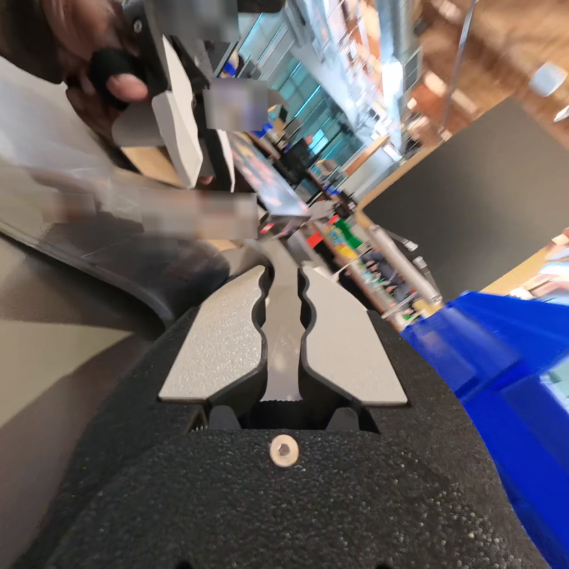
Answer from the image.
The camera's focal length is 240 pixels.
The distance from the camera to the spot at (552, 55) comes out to 2.28 m.
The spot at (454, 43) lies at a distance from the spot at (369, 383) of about 5.60 m.
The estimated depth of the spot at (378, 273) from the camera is 2.20 m.
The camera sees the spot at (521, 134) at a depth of 0.51 m.
